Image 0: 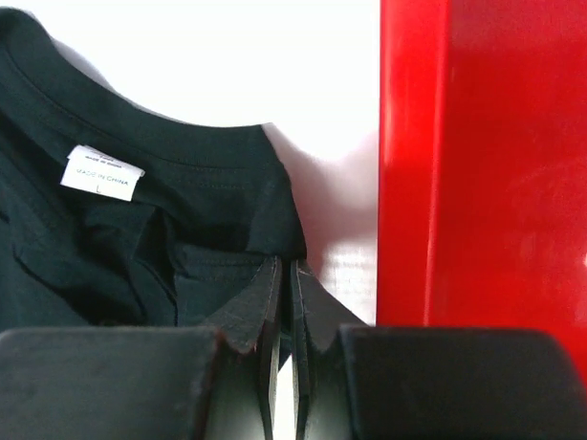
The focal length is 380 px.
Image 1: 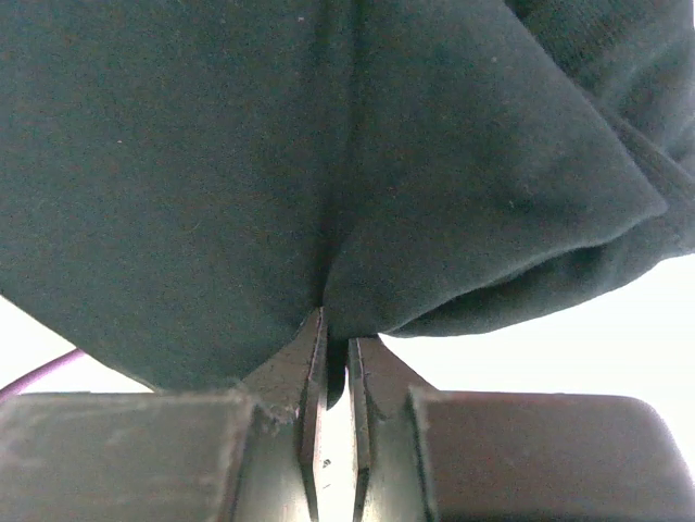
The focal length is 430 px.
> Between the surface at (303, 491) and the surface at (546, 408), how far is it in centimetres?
~5 cm
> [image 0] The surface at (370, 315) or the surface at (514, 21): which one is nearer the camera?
the surface at (514, 21)
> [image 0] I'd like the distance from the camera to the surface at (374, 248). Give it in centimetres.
~17 cm
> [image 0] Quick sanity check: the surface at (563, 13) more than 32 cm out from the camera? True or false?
false
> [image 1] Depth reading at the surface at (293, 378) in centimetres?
~8 cm
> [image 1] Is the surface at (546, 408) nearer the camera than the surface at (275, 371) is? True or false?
true
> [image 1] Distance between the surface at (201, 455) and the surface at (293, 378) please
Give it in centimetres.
~5 cm
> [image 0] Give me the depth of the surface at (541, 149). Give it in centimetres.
~14 cm
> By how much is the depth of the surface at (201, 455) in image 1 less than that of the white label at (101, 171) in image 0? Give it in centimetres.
13 cm
